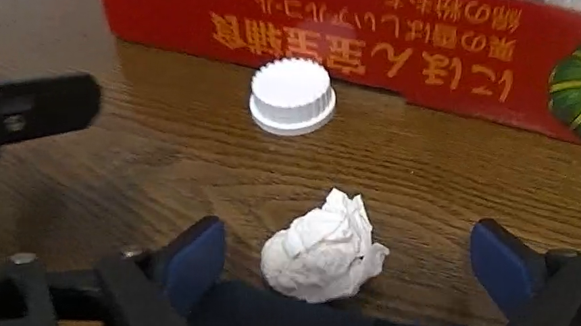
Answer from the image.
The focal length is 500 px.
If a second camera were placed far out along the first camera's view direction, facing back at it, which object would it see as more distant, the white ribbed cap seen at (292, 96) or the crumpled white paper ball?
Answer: the crumpled white paper ball
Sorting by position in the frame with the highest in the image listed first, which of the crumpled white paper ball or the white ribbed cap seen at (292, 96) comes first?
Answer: the white ribbed cap
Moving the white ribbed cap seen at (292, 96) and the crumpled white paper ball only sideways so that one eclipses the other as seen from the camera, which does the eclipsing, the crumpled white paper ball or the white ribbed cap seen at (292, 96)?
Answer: the crumpled white paper ball
